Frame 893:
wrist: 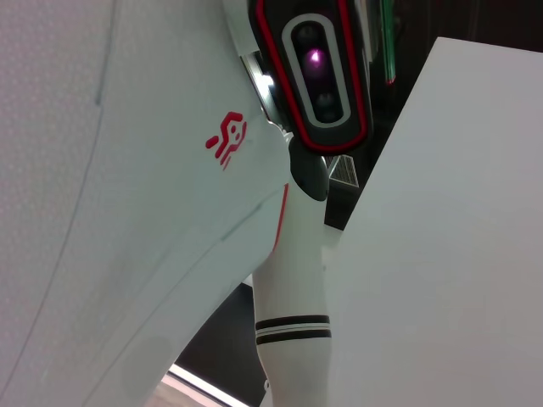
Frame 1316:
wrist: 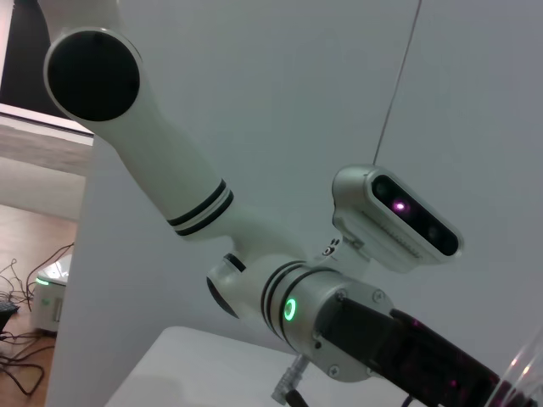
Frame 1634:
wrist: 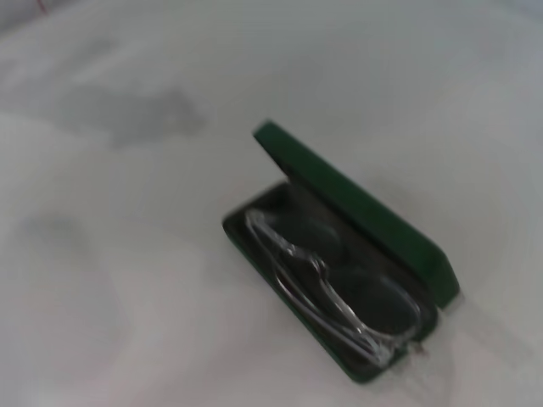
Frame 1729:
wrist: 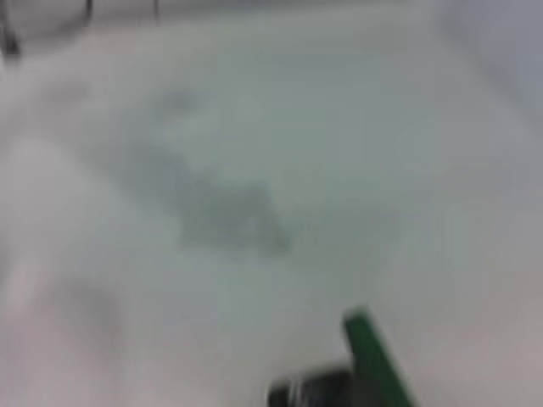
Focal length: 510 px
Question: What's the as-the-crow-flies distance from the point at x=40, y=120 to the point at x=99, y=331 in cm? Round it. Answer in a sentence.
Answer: It's about 27 centimetres.

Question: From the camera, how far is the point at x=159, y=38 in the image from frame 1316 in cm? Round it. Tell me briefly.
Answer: About 68 centimetres from the camera.

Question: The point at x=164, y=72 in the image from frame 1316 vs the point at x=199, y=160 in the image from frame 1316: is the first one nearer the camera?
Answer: No.

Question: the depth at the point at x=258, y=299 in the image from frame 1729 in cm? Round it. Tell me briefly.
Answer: About 40 centimetres from the camera.

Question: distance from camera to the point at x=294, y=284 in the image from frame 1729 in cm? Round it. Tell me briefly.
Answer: Approximately 41 centimetres.

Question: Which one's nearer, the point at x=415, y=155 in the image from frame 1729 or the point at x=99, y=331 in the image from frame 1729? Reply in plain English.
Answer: Looks like the point at x=99, y=331 in the image from frame 1729.

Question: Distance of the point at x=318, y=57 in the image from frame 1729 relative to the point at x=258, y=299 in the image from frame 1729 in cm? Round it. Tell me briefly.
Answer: About 35 centimetres, straight-line.

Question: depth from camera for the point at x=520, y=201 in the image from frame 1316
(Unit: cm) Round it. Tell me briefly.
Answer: Roughly 69 centimetres.

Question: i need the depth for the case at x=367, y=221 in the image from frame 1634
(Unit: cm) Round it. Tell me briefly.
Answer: About 28 centimetres from the camera.

